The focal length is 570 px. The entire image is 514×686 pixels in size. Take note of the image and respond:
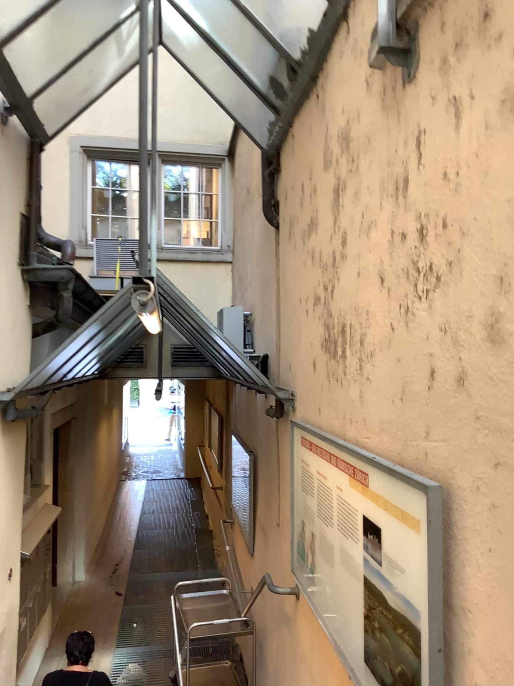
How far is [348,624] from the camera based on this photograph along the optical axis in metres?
2.26

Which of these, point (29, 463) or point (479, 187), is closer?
point (479, 187)

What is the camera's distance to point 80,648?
3.62 metres

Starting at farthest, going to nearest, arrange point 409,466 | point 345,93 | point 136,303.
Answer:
point 345,93, point 409,466, point 136,303

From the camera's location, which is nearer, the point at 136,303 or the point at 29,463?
the point at 136,303

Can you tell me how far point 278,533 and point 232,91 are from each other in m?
2.99

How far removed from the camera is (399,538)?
1.78 m

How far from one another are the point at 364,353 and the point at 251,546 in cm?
315

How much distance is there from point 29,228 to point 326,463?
2.55 meters

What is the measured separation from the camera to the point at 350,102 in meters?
2.39

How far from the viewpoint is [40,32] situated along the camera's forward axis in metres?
2.94

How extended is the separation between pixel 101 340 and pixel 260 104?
2.16m

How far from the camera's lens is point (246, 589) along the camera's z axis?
470cm

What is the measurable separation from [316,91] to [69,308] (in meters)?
2.22

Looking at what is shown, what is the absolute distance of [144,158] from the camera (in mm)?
1624

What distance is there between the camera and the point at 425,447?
171cm

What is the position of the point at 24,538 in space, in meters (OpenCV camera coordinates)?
(-1.57, 1.33, 3.85)

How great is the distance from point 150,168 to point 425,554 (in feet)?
4.35

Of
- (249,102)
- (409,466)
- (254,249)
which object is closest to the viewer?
(409,466)

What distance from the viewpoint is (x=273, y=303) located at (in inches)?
175

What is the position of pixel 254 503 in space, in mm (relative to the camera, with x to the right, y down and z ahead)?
(-32, 1388, 4883)

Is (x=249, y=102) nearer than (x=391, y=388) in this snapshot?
No

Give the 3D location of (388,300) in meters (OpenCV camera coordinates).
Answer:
(0.45, -0.14, 2.00)
